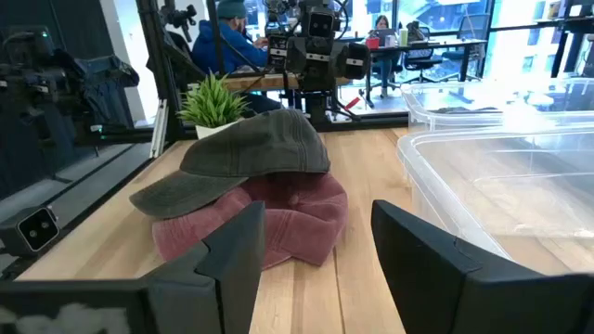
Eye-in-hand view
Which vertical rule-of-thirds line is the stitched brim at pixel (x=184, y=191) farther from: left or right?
right

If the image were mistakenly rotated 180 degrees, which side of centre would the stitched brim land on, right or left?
right

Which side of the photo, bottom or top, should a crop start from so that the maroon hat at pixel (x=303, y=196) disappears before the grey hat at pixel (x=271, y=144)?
bottom

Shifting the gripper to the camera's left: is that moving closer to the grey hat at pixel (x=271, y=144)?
yes

